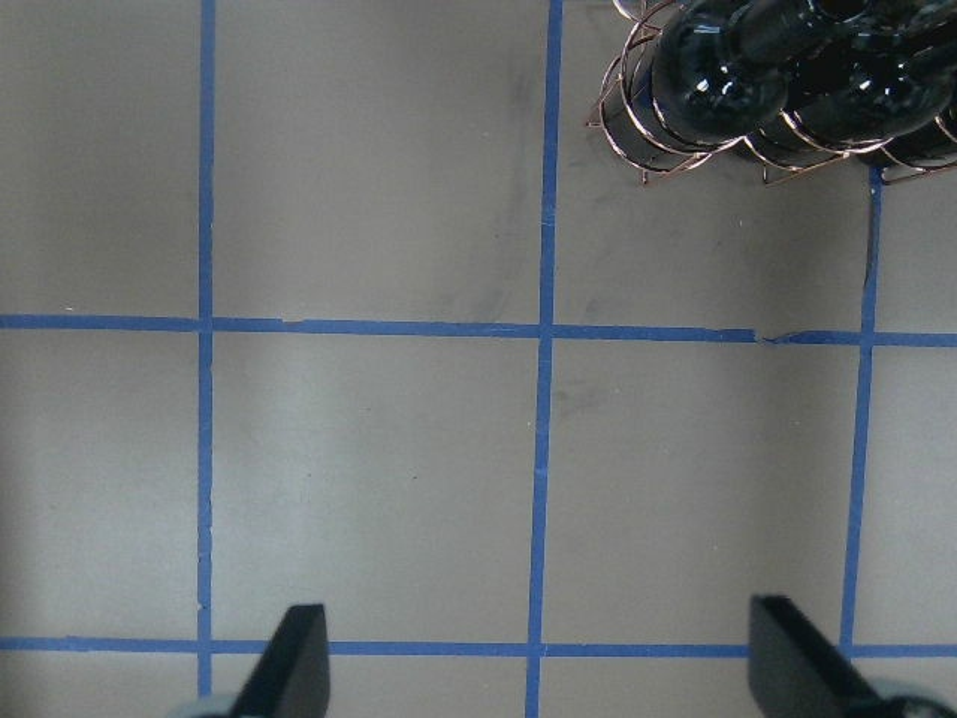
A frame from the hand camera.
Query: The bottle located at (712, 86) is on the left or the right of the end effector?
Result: right
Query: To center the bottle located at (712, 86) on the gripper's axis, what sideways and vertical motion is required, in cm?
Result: 9.8 to the right, then 17.2 up
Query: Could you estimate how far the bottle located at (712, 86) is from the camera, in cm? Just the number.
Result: 32.9
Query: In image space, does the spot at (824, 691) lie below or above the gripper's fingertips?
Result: below
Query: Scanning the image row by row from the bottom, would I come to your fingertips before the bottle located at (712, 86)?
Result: yes
